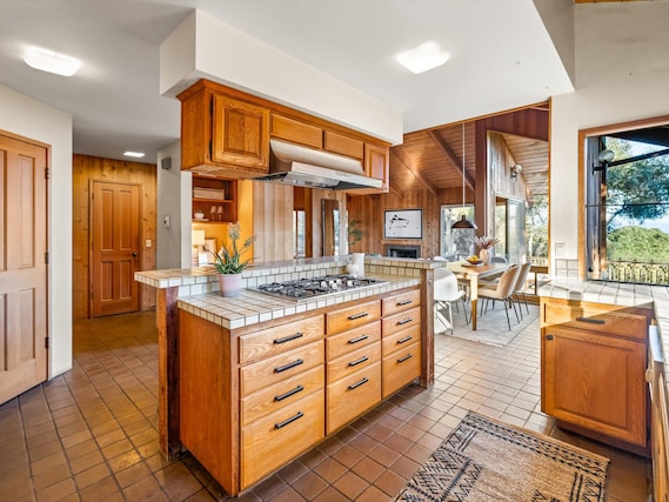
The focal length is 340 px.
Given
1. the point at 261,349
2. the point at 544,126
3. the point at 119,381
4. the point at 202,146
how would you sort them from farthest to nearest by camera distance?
the point at 544,126 → the point at 119,381 → the point at 202,146 → the point at 261,349

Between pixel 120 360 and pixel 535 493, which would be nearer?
pixel 535 493

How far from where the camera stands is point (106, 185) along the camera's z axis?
5051mm

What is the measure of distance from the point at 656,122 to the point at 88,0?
3.59 metres

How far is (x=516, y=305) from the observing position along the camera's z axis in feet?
19.2

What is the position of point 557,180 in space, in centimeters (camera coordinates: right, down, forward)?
(185, -59, 284)

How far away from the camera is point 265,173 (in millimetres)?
2309

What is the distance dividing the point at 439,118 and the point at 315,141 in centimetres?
156

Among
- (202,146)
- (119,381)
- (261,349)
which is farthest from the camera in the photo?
(119,381)

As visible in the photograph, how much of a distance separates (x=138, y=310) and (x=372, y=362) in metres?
4.62

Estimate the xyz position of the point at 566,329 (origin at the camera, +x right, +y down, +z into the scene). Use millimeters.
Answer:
(1449, 492, 2140)

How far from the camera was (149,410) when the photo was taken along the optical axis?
246 cm

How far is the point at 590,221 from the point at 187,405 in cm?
320

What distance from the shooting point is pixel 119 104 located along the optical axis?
2990 millimetres

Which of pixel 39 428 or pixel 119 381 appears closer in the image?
pixel 39 428

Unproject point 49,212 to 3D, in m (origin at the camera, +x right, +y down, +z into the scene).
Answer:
(-2.49, -0.34, 2.97)

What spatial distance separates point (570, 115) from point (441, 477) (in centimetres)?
284

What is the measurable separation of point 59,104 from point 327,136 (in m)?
2.35

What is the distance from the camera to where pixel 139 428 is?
7.35 ft

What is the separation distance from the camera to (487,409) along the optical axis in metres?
2.45

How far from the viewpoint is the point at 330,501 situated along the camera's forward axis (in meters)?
1.63

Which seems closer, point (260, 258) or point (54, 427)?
point (54, 427)

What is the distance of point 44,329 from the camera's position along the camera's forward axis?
2952 millimetres
